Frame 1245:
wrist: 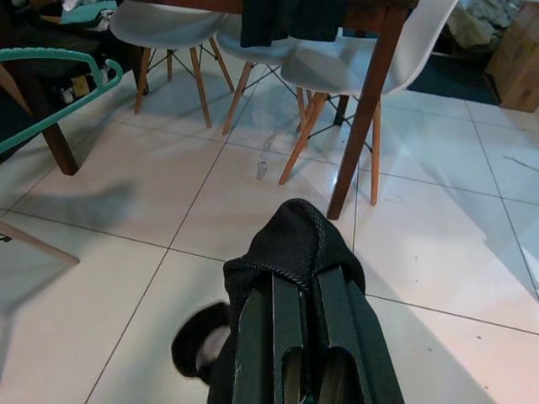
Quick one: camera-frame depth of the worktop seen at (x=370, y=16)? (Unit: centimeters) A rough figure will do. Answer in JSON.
{"result_cm": 71}

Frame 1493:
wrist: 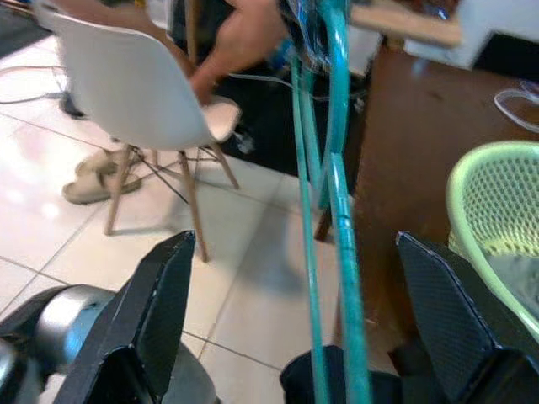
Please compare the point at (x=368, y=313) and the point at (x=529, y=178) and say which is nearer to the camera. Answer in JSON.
{"result": "point at (x=368, y=313)"}

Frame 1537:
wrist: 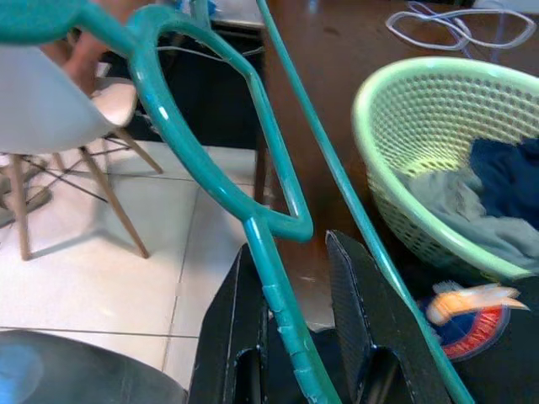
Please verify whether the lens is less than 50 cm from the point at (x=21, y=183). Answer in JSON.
{"result": false}

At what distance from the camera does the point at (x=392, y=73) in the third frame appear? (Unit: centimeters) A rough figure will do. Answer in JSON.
{"result_cm": 37}

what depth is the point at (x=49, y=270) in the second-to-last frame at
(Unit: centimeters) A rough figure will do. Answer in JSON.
{"result_cm": 112}

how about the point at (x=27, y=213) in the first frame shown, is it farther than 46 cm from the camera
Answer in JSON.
{"result": true}

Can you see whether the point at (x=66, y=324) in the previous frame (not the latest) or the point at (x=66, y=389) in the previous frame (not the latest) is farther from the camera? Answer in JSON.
{"result": "point at (x=66, y=324) in the previous frame (not the latest)"}

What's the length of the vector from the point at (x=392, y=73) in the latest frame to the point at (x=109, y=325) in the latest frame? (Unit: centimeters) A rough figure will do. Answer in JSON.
{"result_cm": 96}

